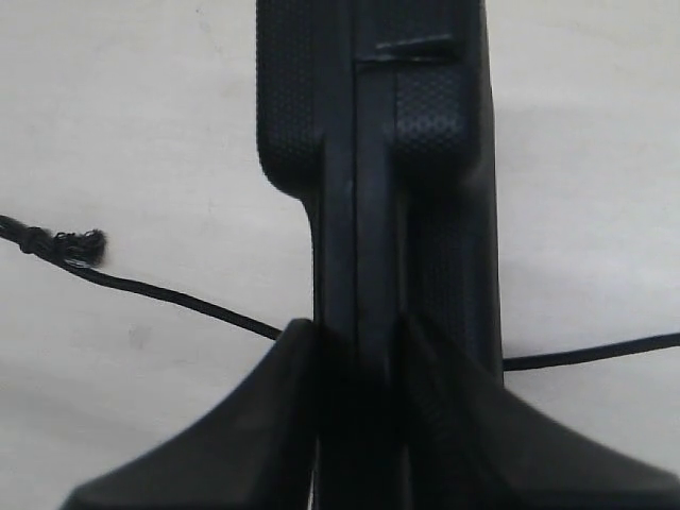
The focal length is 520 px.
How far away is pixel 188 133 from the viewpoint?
1.202ft

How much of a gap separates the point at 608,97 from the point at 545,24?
5.8 centimetres

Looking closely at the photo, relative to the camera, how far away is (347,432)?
112 mm

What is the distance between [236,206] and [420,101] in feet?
0.841

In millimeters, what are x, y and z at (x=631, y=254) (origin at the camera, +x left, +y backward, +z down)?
(-167, -301, 17)

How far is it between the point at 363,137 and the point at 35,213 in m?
0.356

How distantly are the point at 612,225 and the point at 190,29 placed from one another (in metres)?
0.304

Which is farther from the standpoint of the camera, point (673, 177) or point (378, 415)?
point (673, 177)

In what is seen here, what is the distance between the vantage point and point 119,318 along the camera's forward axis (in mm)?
367

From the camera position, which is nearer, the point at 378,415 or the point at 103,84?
the point at 378,415

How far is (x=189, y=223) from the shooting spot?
361 mm

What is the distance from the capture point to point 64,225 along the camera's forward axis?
0.382 metres

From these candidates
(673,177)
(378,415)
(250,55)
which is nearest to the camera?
(378,415)

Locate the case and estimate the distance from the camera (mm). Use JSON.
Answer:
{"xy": [372, 159], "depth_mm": 114}

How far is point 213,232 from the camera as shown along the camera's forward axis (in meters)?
0.357

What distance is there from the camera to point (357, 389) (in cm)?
11.1

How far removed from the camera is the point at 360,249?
11.3 centimetres

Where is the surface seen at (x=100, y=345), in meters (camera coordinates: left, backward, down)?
(0.166, -0.368, 0.085)
